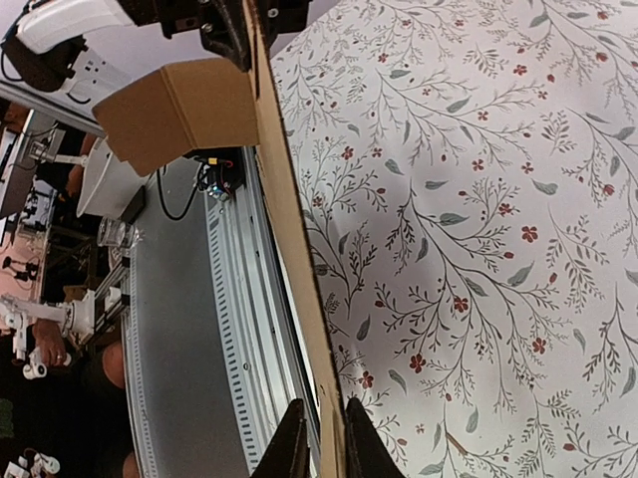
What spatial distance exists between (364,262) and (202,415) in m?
0.39

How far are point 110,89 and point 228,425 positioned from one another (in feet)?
1.76

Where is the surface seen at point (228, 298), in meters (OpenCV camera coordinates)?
(-0.146, 0.097, 0.523)

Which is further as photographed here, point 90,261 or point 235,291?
point 90,261

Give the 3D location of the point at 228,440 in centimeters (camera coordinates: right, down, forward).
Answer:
(-14.2, 31.5, 45.0)

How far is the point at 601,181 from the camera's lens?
24.4 cm

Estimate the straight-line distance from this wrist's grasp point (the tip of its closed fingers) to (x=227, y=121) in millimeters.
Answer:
185

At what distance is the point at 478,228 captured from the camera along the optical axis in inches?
12.46

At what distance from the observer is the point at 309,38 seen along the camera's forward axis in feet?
1.91

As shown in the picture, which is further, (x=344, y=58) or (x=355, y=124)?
(x=344, y=58)

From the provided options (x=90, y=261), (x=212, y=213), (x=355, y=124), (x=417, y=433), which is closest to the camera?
(x=417, y=433)

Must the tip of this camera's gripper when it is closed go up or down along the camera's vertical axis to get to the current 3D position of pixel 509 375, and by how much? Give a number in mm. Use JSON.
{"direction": "down", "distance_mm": 74}

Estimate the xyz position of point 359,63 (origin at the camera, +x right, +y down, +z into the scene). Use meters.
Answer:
(0.060, -0.271, 0.480)

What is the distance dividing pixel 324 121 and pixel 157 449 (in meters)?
0.72

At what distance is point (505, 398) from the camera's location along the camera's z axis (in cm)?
25.6

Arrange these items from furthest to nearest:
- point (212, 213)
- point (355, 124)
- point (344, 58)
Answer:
point (212, 213)
point (344, 58)
point (355, 124)

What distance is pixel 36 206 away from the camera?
287.3cm

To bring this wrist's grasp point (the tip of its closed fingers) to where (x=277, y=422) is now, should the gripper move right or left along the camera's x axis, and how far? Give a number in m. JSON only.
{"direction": "left", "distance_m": 0.059}

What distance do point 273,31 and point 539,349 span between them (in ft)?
1.08

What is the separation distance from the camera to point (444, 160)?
358 mm

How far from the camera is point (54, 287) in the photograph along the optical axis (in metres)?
2.54

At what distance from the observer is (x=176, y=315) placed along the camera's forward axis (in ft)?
2.01

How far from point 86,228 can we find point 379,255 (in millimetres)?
3810

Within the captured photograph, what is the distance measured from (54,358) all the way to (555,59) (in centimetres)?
122.1

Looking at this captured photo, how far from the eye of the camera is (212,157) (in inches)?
21.81

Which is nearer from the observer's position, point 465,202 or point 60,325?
point 465,202

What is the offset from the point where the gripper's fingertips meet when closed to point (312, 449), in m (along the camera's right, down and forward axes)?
(-0.011, 0.210, 0.273)
